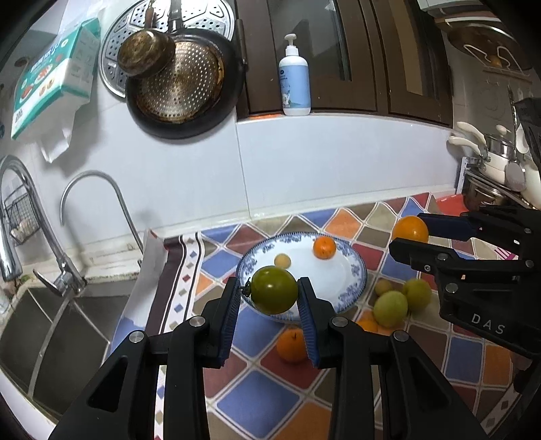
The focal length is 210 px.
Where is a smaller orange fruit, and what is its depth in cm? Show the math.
Pixel: (324, 245)
Opposite edges: (312, 247), (336, 247)
Size in pixels = 336 - 312 = 24 px
Physical size ≈ 4.3 cm
Distance from the camera = focal length × physical size / size in pixels = 210 × 4.3 / 24 = 37.6 cm
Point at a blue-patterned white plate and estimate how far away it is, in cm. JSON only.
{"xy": [338, 278], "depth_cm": 31.9}
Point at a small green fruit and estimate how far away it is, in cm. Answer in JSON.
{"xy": [418, 292], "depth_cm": 21.9}
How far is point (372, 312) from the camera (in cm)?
25.5
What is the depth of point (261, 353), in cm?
22.8
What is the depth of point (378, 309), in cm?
22.8
